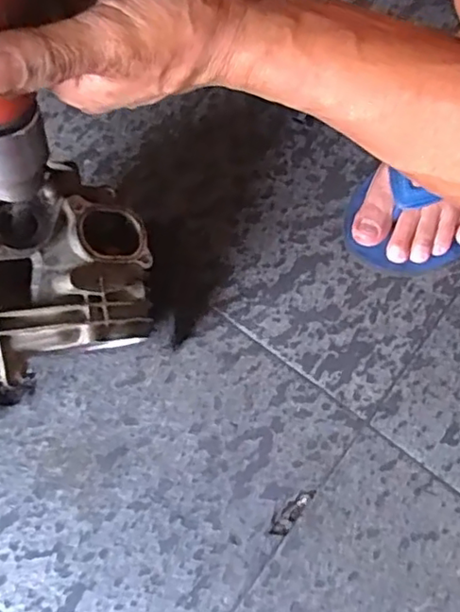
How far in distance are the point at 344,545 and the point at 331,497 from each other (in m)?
0.04

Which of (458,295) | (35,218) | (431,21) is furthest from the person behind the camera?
(431,21)

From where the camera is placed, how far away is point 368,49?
0.28 metres

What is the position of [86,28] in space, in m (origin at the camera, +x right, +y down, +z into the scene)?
(-0.058, -0.113, 0.252)

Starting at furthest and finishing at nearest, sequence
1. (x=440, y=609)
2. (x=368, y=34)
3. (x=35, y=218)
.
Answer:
(x=440, y=609) → (x=35, y=218) → (x=368, y=34)

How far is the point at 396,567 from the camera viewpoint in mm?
486

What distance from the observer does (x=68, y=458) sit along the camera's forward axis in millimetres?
523

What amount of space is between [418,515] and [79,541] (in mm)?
280

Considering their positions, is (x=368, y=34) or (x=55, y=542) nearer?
(x=368, y=34)

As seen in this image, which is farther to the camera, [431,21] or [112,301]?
[431,21]

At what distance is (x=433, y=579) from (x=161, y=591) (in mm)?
218

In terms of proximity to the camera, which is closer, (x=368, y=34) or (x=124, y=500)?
(x=368, y=34)

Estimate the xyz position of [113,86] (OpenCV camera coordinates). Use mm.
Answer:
(-53, -101, 285)

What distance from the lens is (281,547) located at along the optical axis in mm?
497

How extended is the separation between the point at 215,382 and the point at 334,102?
0.973 feet

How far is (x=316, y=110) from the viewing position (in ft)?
0.97

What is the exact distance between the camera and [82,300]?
0.39 m

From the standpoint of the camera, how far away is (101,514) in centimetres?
51.2

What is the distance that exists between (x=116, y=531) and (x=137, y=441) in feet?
0.24

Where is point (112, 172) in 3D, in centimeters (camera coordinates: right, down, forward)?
(-10.9, -12.5, 57.8)

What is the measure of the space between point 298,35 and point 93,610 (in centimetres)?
45.1

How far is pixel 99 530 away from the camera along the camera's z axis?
51.0cm

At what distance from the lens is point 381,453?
508 millimetres
